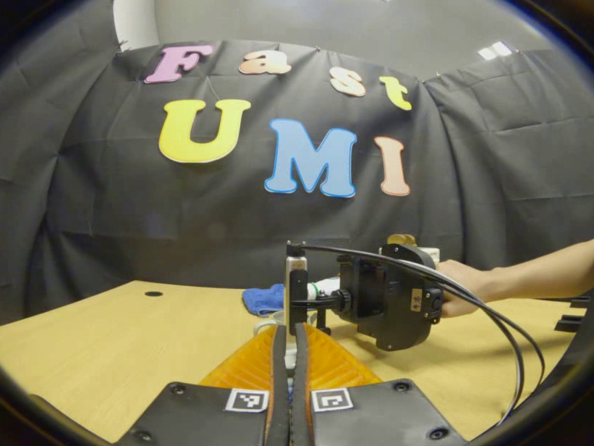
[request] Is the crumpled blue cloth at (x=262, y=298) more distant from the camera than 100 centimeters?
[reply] No.
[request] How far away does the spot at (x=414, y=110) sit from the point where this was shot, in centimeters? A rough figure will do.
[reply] ~103 centimeters.
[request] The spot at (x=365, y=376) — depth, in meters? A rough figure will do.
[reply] ~0.07 meters.
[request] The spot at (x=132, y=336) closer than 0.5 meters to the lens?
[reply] Yes.
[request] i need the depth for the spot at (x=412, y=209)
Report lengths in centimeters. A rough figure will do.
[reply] ~98 centimeters.
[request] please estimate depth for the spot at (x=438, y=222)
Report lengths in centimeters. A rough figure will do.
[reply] ~93 centimeters.
